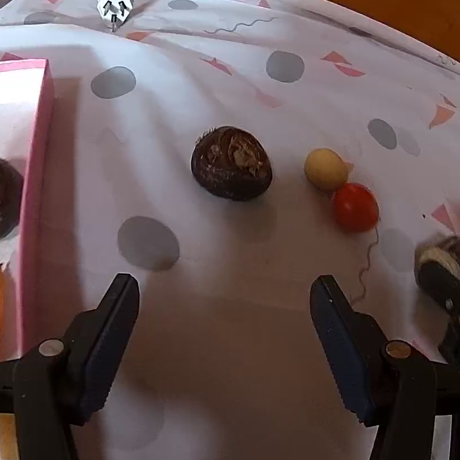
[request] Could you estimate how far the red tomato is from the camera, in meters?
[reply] 0.186 m
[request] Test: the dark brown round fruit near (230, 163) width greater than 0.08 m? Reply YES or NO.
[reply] NO
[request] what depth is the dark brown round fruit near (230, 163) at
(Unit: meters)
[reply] 0.178 m
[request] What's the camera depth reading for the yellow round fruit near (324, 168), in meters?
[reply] 0.201 m
